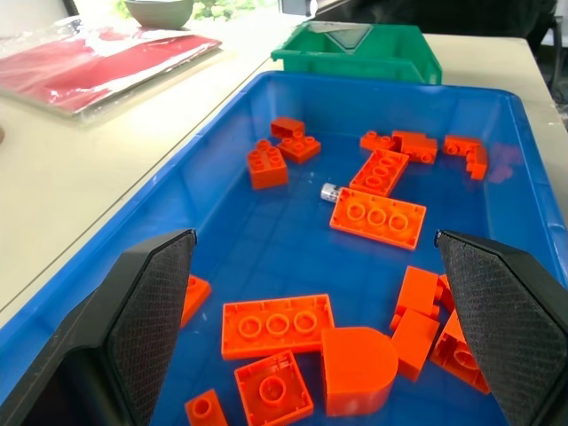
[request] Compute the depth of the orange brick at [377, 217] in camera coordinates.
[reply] Approximately 24.0 centimetres.
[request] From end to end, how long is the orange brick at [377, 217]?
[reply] I'd guess 5.9 centimetres.
